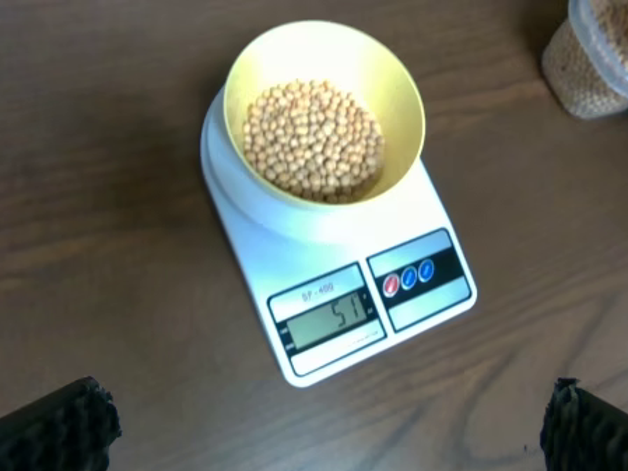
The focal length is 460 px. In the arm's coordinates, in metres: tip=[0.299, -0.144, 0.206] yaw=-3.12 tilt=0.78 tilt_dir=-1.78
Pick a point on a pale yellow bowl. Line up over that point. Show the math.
Pale yellow bowl: at (307, 49)
Going straight down, the gripper lands at: (255, 397)
Offset right in the image ≈ 0.014 m
Offset up in the image ≈ 0.211 m
Image right, in the arm's axes = (cos(yaw), sin(yaw)) = (cos(-3.12), sin(-3.12)) = (-1.000, -0.022)
Image up, in the arm's axes = (-sin(yaw), cos(yaw)) = (0.022, -1.000)
Move = offset right * image right + offset up * image up = 0.014 * (-1.000, -0.022) + 0.211 * (0.022, -1.000) = (-0.009, -0.211) m
New position = tip + move = (0.299, -0.144) + (-0.009, -0.211) = (0.290, -0.355) m
Distance to move = sqrt((-0.009)^2 + (-0.211)^2) = 0.211 m
Already lined up (within 0.02 m)? 0.211 >= 0.02, so no
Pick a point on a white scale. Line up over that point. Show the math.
White scale: at (355, 271)
Going straight down, the gripper lands at: (255, 397)
Offset right in the image ≈ 0.060 m
Offset up in the image ≈ 0.082 m
Image right, in the arm's axes = (cos(yaw), sin(yaw)) = (cos(-3.12), sin(-3.12)) = (-1.000, -0.022)
Image up, in the arm's axes = (-sin(yaw), cos(yaw)) = (0.022, -1.000)
Move = offset right * image right + offset up * image up = 0.060 * (-1.000, -0.022) + 0.082 * (0.022, -1.000) = (-0.058, -0.083) m
New position = tip + move = (0.299, -0.144) + (-0.058, -0.083) = (0.241, -0.227) m
Distance to move = sqrt((-0.058)^2 + (-0.083)^2) = 0.101 m
Already lined up (within 0.02 m)? 0.101 >= 0.02, so no
